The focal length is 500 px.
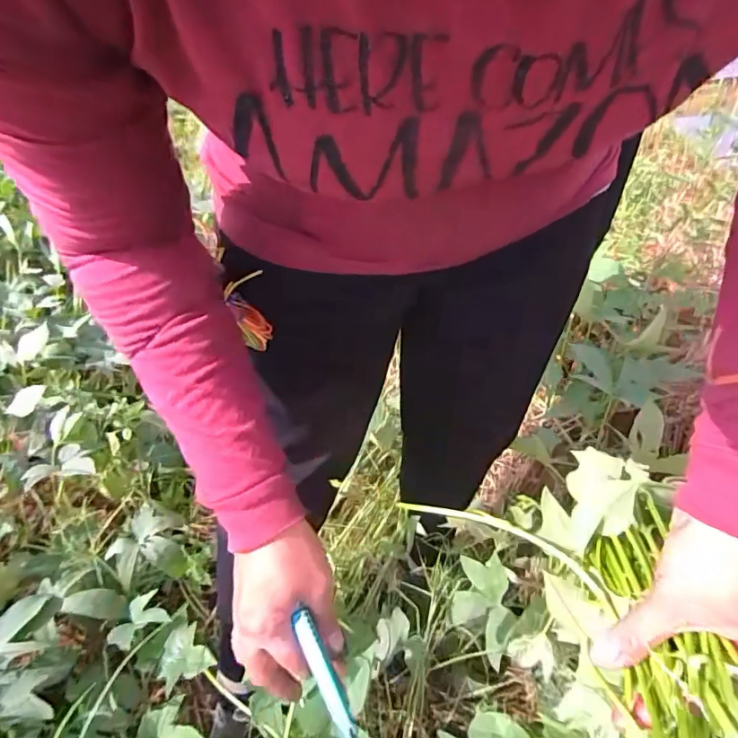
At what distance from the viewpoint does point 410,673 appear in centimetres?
74.9

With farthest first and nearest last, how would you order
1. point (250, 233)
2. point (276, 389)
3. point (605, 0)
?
point (276, 389)
point (250, 233)
point (605, 0)

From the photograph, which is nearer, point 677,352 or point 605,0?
point 605,0

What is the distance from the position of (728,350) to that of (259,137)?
0.30 m

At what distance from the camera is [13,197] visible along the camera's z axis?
1560 millimetres

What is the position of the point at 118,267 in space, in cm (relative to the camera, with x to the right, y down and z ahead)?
(-16.5, -6.7, 34.3)

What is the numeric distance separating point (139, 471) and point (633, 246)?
3.454 ft

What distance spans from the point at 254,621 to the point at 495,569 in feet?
1.38

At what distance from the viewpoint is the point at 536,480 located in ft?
3.14

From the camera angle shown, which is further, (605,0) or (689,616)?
(689,616)

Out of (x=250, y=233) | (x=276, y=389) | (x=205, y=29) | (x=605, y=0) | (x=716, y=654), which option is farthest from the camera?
(x=276, y=389)

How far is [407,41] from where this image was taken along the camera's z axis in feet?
0.62

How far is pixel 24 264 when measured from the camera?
134.0 cm

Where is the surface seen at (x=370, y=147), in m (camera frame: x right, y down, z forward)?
(0.001, -0.101, 0.230)

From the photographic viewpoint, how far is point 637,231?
943 millimetres

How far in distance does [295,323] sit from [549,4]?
0.38 metres

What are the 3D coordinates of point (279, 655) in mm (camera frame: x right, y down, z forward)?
(-64, 207, 367)

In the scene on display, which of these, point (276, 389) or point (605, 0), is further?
point (276, 389)

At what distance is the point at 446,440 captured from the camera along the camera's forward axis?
2.146ft

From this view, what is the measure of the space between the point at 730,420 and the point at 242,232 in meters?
0.39

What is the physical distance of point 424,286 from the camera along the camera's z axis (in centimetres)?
50.3

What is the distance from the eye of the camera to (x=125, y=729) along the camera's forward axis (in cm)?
69.9

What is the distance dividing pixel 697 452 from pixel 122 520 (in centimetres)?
97.9
